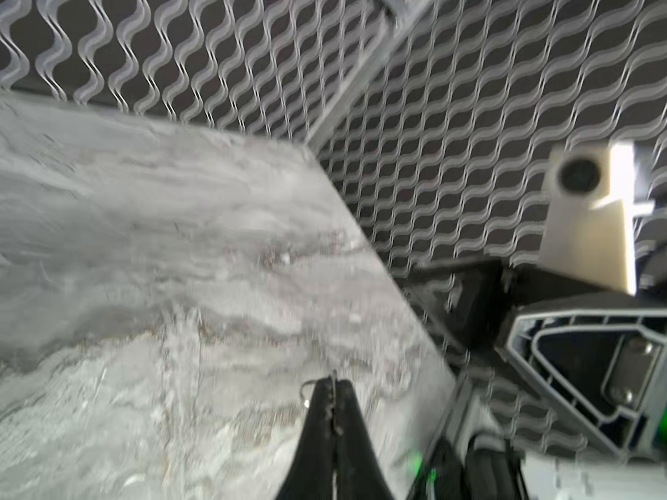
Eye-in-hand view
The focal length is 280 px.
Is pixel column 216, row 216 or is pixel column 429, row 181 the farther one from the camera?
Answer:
pixel column 429, row 181
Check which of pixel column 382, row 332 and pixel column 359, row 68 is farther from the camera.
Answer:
pixel column 359, row 68
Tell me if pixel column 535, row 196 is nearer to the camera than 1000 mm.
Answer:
yes
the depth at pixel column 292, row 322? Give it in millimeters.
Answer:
466
